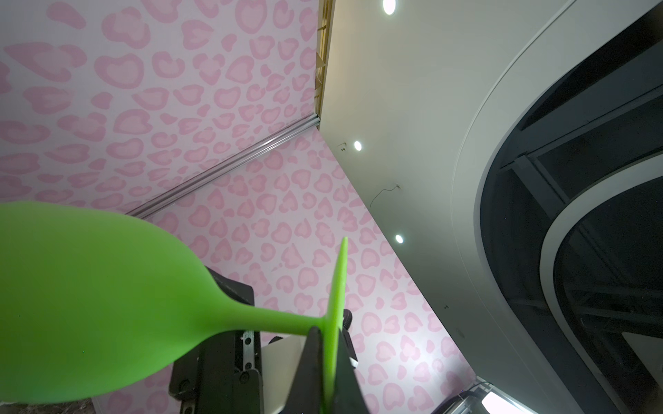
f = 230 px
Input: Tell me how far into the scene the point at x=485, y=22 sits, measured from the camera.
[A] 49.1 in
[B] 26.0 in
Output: A
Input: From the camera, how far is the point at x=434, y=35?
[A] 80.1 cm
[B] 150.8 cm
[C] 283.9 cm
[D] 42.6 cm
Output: B
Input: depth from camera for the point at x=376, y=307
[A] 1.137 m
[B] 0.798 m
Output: B
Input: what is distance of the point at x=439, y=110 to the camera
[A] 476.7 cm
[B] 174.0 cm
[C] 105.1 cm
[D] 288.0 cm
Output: B
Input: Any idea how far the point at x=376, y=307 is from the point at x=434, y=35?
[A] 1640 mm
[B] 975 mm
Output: A
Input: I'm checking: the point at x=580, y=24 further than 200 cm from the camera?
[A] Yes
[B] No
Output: B
